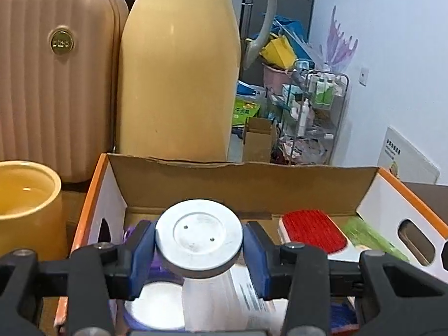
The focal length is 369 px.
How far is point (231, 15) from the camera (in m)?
0.393
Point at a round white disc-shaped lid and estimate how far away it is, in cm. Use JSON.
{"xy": [199, 238], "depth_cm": 14.4}
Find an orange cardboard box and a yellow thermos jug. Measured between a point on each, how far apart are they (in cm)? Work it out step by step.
Orange cardboard box: at (393, 201), depth ~ 38.0 cm
Yellow thermos jug: at (182, 58), depth ~ 37.2 cm
Offset in the image plane ~ 28.7 cm
Depth offset = 38.0 - 37.2 = 0.8 cm
Straight-line distance = sqrt(offset in the image plane**2 + depth offset**2) = sqrt(28.7**2 + 0.8**2) = 28.7 cm
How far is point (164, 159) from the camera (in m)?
0.385
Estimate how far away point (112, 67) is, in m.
0.398
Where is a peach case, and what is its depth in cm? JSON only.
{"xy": [5, 77], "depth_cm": 36.9}
